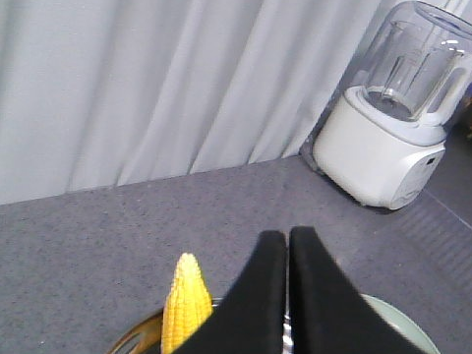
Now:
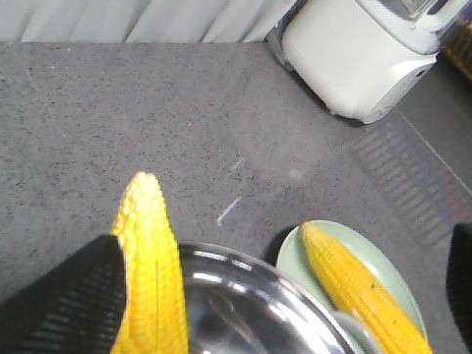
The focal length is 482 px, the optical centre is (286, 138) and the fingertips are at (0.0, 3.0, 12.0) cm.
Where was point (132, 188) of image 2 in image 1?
[180, 262]
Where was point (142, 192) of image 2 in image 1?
[185, 264]
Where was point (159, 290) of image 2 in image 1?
[198, 320]
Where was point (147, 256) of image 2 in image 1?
[190, 300]
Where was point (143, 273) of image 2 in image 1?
[188, 310]
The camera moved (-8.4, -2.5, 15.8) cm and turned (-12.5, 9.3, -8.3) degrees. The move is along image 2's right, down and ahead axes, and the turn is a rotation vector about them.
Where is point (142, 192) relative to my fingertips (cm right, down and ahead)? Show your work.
Match in image 1: (185, 264)
Lens distortion: small
With the camera's turn undone = (185, 264) rotated by (12.5, -9.3, 8.3) degrees = (94, 138)
Parallax in y = 138 - 192 = -54 px
Pixels from centre = 138 - 138 = 0 px
Depth = (focal length * move down - pixels from centre * move ahead) / parallax = (482 * (-2.5) - 0 * 15.8) / (-54) = (-1205 - 0) / (-54) = -1205 / (-54) = 22.3 cm
Right of the camera = (x - centre x) * depth / focal length = (142 - 286) * 22.3 / 482 = -6.7 cm
Down from the camera = (y - centre y) * depth / focal length = (192 - 138) * 22.3 / 482 = 2.5 cm
Offset = (right, down, depth) - fingertips = (-6.7, 2.5, 22.3) - (0.0, 3.0, 12.0) = (-6.7, -0.5, 10.3) cm
Between the fingers? no
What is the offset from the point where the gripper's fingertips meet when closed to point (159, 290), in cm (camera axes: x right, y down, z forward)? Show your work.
Match in image 1: (198, 320)
Lens distortion: small
With the camera's turn undone = (198, 320) rotated by (12.5, -9.3, 8.3) degrees = (103, 193)
Parallax in y = 193 - 290 = -97 px
Pixels from centre = 193 - 138 = 55 px
Depth = (focal length * move down - pixels from centre * move ahead) / parallax = (482 * (-2.5) - 55 * 15.8) / (-97) = (-1205 - 869) / (-97) = -2074 / (-97) = 21.4 cm
Right of the camera = (x - centre x) * depth / focal length = (159 - 286) * 21.4 / 482 = -5.6 cm
Down from the camera = (y - centre y) * depth / focal length = (290 - 138) * 21.4 / 482 = 6.7 cm
Offset = (right, down, depth) - fingertips = (-5.6, 6.7, 21.4) - (0.0, 3.0, 12.0) = (-5.6, 3.7, 9.4) cm
Between the fingers? no
